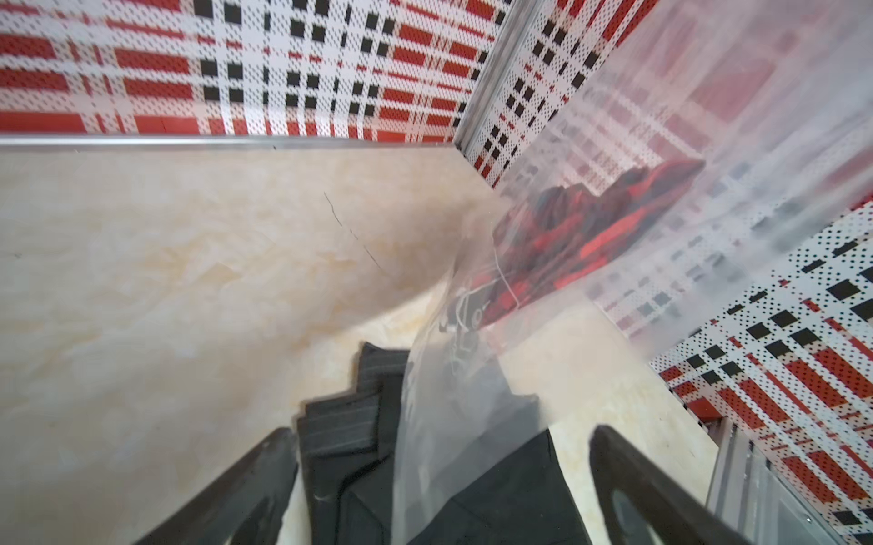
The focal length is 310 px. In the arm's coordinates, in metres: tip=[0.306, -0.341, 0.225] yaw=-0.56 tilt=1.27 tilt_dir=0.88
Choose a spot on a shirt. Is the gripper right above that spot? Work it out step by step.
Shirt: pixel (350, 452)
Going straight down, the gripper lands at: (333, 527)
Gap right in the picture ≈ 0.002 m
Gap up in the picture ≈ 0.049 m
Picture right, in the arm's axes = (cos(yaw), sin(yaw)) = (cos(-0.56), sin(-0.56)) = (0.847, -0.531)
Picture up, in the arm's axes = (-sin(yaw), cos(yaw)) = (0.531, 0.847)
Move = gap right × picture right + gap up × picture up = 0.002 × (0.847, -0.531) + 0.049 × (0.531, 0.847) = (0.028, 0.040) m
Goal = tip + move = (0.306, -0.341) + (0.028, 0.040) = (0.334, -0.301) m
Length of the move = √(0.028² + 0.040²) = 0.049 m
Lined up (within 0.02 m)? 0.049 ≥ 0.02, so no
